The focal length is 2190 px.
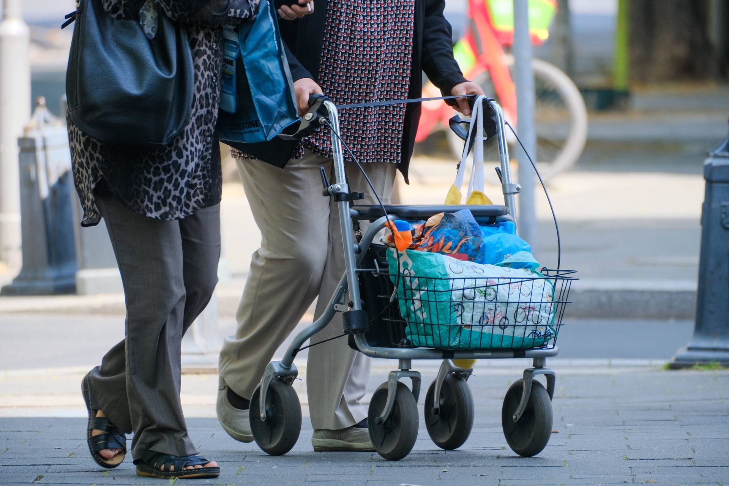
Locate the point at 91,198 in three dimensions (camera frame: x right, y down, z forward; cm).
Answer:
(-80, -13, 642)

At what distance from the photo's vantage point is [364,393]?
802 centimetres

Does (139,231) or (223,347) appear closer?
(139,231)

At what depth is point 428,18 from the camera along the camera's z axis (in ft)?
26.0

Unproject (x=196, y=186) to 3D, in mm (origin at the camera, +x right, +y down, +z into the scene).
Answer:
(-498, -167, 6496)

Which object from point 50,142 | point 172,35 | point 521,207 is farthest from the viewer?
point 50,142

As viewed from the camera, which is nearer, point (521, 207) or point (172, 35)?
point (172, 35)

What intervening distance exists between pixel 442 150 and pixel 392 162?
83.3 feet

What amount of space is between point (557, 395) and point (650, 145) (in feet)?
81.6

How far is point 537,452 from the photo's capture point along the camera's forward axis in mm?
6937

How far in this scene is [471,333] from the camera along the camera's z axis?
642 centimetres

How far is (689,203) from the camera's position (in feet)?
74.2

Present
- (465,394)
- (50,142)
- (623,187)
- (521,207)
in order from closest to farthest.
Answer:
(465,394) → (521,207) → (50,142) → (623,187)

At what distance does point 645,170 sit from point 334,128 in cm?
2224

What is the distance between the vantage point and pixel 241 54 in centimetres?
662

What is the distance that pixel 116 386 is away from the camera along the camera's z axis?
6863mm

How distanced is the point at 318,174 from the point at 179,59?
156 centimetres

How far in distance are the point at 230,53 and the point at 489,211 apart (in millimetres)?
1035

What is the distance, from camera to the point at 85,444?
7.87 metres

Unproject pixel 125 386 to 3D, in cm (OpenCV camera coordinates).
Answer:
(-75, 45, 687)

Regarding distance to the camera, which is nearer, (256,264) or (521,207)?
(256,264)

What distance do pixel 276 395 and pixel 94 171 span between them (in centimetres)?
133

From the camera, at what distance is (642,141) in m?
36.2
